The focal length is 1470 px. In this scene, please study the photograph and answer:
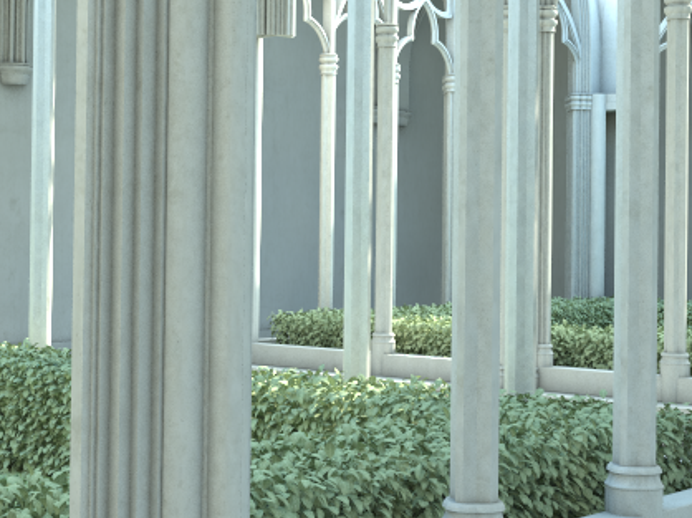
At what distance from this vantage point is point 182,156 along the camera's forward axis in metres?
4.20

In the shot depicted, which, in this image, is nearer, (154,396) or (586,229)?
(154,396)

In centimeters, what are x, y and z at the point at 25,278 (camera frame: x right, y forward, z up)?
(-435, 1976, -27)

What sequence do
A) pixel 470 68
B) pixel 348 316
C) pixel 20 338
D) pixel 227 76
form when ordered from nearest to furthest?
pixel 227 76
pixel 470 68
pixel 348 316
pixel 20 338

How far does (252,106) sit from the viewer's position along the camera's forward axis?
14.0 ft

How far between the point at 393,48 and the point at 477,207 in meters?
9.99

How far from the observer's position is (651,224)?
6.65 m

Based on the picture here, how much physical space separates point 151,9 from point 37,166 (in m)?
7.94

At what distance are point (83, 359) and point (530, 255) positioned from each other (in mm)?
5193

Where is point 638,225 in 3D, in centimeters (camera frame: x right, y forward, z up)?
(131, 666, 15)

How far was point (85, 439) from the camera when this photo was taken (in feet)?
13.7

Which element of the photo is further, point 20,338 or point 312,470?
point 20,338

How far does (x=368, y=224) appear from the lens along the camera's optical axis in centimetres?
980

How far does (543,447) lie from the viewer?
22.3ft

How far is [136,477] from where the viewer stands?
420 centimetres

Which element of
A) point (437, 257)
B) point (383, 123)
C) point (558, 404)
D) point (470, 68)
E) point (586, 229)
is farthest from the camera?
point (437, 257)

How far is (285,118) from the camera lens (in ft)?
78.2

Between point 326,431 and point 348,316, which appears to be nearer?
point 326,431

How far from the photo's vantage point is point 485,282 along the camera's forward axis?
223 inches

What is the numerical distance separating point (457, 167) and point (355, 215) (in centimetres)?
408

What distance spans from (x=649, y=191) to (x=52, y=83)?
258 inches

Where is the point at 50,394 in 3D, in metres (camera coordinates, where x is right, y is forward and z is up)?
(-2.06, 10.20, -0.95)

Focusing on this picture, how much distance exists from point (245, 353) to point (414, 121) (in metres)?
22.5
